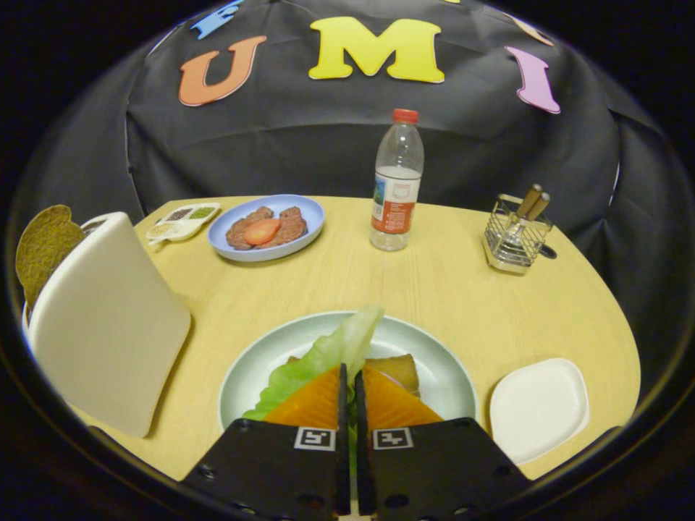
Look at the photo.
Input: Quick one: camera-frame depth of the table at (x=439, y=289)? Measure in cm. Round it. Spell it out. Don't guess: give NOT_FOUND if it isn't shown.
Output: twenty-eight centimetres
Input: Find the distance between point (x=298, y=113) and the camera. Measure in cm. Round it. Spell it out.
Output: fifty centimetres
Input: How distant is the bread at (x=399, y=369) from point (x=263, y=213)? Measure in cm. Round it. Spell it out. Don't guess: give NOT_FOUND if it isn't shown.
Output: thirty-eight centimetres
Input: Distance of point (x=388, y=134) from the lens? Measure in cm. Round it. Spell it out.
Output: twenty-five centimetres
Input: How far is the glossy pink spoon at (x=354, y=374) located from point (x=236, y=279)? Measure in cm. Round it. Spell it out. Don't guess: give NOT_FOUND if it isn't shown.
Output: NOT_FOUND
